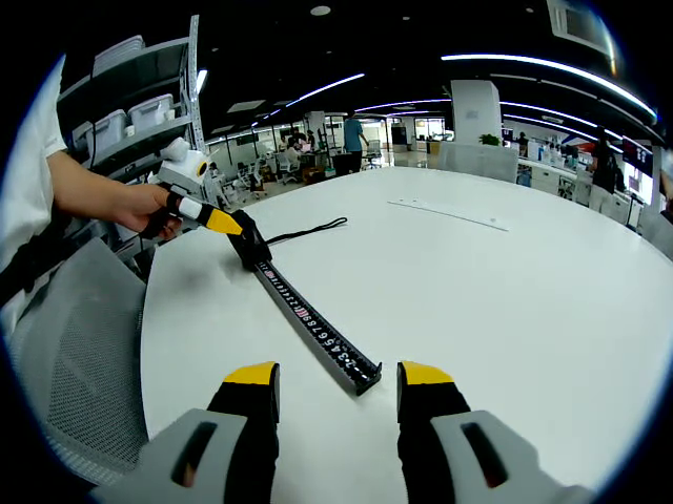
1. Is it the point at x=439, y=212 or the point at x=314, y=358 that's closer to the camera?
point at x=314, y=358
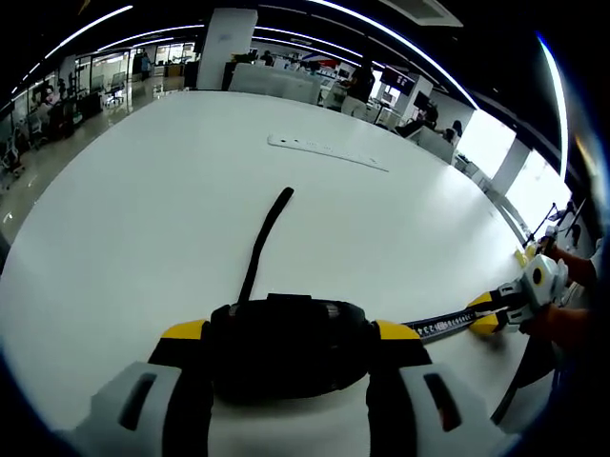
2. Is it the point at x=177, y=254 or the point at x=419, y=291 that's closer to the camera?
point at x=177, y=254
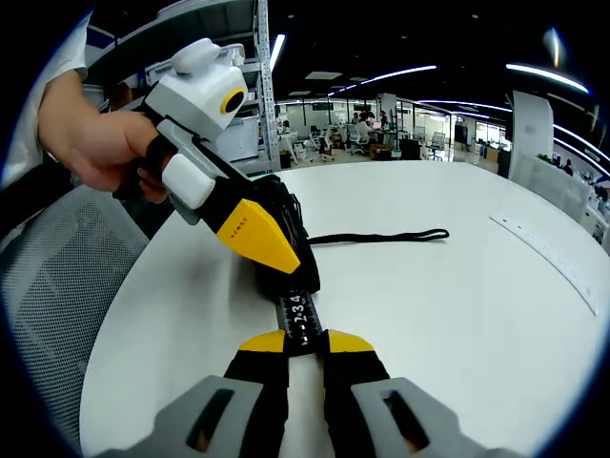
3. Is it the point at x=197, y=156 or the point at x=471, y=188 that's closer to the camera?
point at x=197, y=156
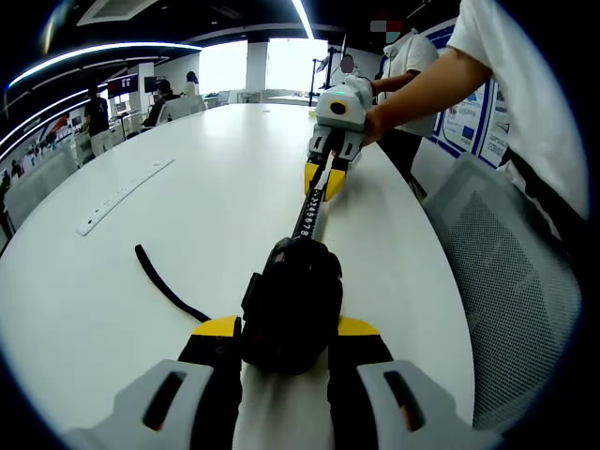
4. Is it the point at x=271, y=147 or the point at x=183, y=82 that's closer to the camera?
point at x=271, y=147
